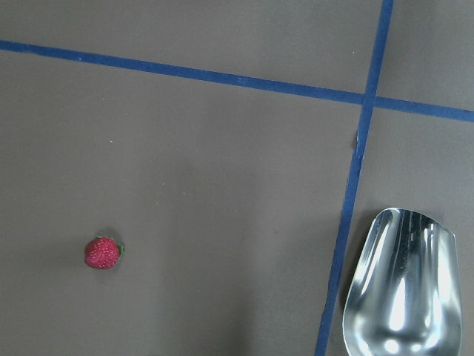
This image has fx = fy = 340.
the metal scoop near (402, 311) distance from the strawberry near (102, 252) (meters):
0.276
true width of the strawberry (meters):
0.031
